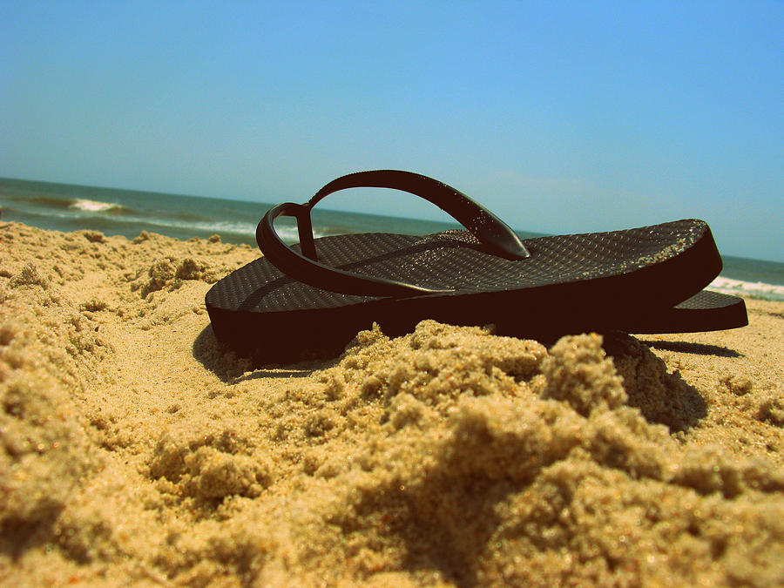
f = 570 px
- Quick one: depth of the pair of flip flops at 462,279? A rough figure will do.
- ~28 cm
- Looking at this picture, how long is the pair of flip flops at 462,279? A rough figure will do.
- ~23 cm
